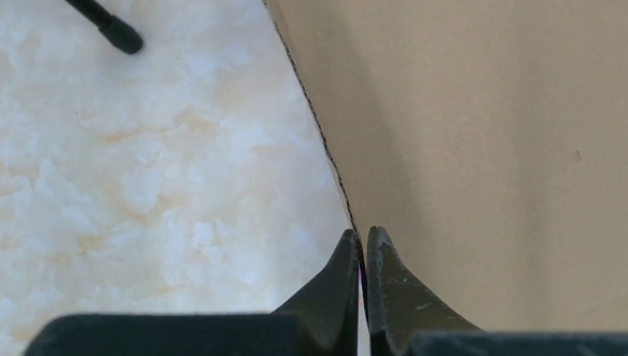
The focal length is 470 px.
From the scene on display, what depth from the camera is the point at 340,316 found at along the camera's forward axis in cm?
8.0

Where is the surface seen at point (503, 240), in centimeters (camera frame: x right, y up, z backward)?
(8.1, -2.6, -19.1)

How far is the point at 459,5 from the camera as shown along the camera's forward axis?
0.190 metres

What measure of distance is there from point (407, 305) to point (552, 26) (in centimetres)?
16.6

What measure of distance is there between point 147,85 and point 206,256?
0.129 meters

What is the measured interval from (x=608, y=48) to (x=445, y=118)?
85 millimetres

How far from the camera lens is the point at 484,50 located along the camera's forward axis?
190 millimetres

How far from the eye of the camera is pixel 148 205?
32.2 centimetres

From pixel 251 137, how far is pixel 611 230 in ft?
0.745

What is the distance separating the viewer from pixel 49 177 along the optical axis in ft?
1.085

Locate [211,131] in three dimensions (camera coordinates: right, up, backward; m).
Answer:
(-0.070, 0.032, -0.332)

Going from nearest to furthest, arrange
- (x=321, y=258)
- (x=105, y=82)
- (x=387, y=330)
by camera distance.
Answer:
1. (x=387, y=330)
2. (x=321, y=258)
3. (x=105, y=82)

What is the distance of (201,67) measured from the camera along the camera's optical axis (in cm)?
34.4

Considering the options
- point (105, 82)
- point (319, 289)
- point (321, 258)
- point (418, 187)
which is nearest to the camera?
point (319, 289)

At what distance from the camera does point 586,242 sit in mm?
195

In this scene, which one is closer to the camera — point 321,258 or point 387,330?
point 387,330

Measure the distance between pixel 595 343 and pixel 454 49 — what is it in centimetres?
17.6

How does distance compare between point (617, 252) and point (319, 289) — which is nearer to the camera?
point (319, 289)

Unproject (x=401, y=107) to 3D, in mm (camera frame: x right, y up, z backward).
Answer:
(36, 29, -188)

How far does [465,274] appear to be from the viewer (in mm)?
189

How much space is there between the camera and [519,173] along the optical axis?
191 millimetres

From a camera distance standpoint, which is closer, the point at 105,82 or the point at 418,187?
the point at 418,187

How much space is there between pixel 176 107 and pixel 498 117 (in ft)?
0.750
